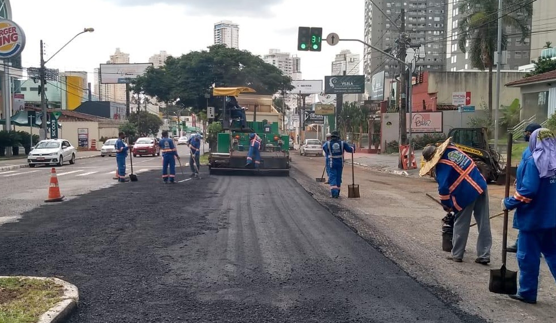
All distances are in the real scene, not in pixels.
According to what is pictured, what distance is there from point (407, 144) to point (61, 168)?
17299mm

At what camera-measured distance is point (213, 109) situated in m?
27.5

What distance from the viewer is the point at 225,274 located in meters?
5.95

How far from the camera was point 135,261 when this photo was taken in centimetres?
650

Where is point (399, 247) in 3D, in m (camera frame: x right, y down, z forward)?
(1.74, 1.24, 7.55)

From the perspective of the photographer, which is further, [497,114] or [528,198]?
[497,114]

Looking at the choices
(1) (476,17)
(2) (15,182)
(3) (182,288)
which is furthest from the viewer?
(1) (476,17)

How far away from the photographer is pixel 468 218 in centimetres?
659

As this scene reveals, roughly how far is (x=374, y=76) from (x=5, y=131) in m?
41.6

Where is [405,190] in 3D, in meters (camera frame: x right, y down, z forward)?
(3.94, 0.89, 16.22)

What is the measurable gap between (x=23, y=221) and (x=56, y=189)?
3007 millimetres

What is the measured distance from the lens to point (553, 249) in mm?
5034

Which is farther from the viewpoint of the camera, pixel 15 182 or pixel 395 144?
pixel 395 144

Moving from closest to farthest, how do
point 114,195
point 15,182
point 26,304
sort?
point 26,304 < point 114,195 < point 15,182

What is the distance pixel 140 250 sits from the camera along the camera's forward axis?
7.09 meters

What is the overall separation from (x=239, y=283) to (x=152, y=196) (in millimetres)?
7789

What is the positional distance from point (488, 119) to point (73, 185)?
26335 mm

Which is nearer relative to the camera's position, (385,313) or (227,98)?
(385,313)

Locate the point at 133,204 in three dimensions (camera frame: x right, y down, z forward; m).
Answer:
(-3.13, 0.94, 11.39)

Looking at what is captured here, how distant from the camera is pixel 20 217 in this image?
32.3 ft

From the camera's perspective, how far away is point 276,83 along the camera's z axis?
38562mm

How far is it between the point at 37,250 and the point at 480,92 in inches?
1679

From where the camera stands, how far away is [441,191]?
6.49 metres
